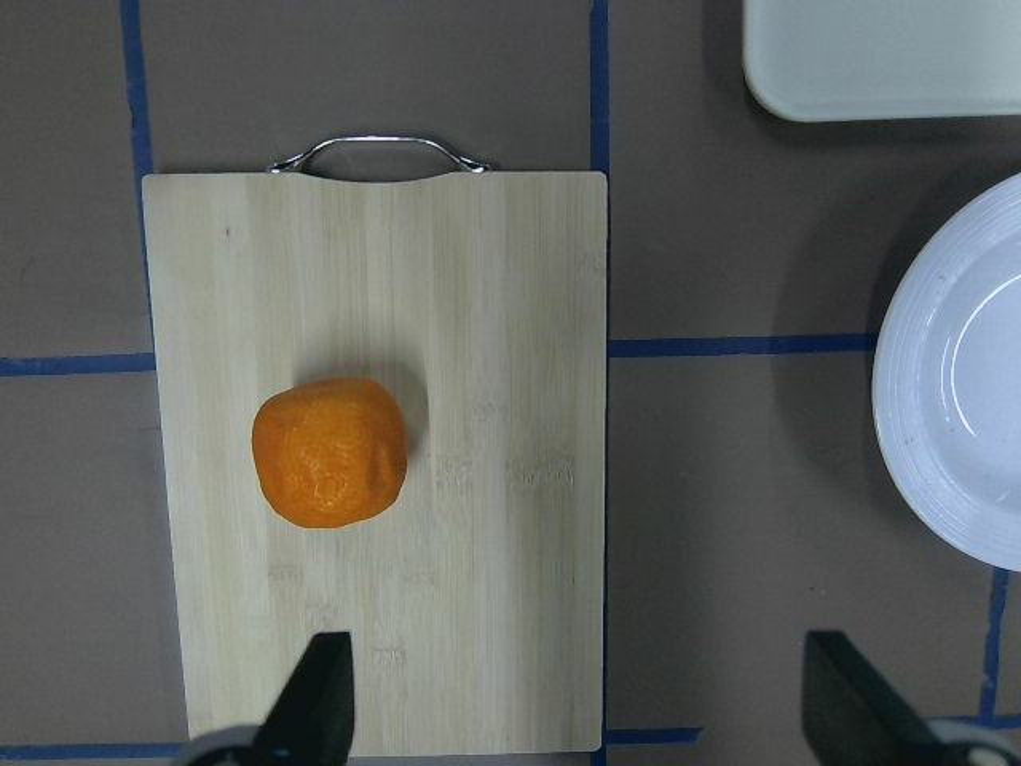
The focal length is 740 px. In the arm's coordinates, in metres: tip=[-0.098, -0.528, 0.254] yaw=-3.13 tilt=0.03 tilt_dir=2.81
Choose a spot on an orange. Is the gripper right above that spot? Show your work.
Orange: at (327, 438)
Spot straight below the gripper: (527, 432)
Offset right in the picture ≈ -0.095 m
Offset up in the picture ≈ 0.013 m
Picture right, in the arm's axes = (cos(yaw), sin(yaw)) = (cos(-3.13), sin(-3.13)) = (-1.000, -0.012)
Picture up, in the arm's axes = (-sin(yaw), cos(yaw)) = (0.012, -1.000)
Move = offset right × picture right + offset up × picture up = -0.095 × (-1.000, -0.012) + 0.013 × (0.012, -1.000) = (0.095, -0.012) m
New position = tip + move = (-0.098, -0.528) + (0.095, -0.012) = (-0.003, -0.540) m
Distance to move = √(0.095² + (-0.012)²) = 0.096 m
Lined up (within 0.02 m)? 0.096 ≥ 0.02, so no
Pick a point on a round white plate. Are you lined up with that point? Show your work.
Round white plate: at (948, 355)
Spot straight below the gripper: (527, 432)
Offset right in the picture ≈ 0.230 m
Offset up in the picture ≈ 0.038 m
Picture right, in the arm's axes = (cos(yaw), sin(yaw)) = (cos(-3.13), sin(-3.13)) = (-1.000, -0.012)
Picture up, in the arm's axes = (-sin(yaw), cos(yaw)) = (0.012, -1.000)
Move = offset right × picture right + offset up × picture up = 0.230 × (-1.000, -0.012) + 0.038 × (0.012, -1.000) = (-0.230, -0.041) m
New position = tip + move = (-0.098, -0.528) + (-0.230, -0.041) = (-0.328, -0.569) m
Distance to move = √((-0.230)² + (-0.041)²) = 0.234 m
Lined up (within 0.02 m)? 0.234 ≥ 0.02, so no
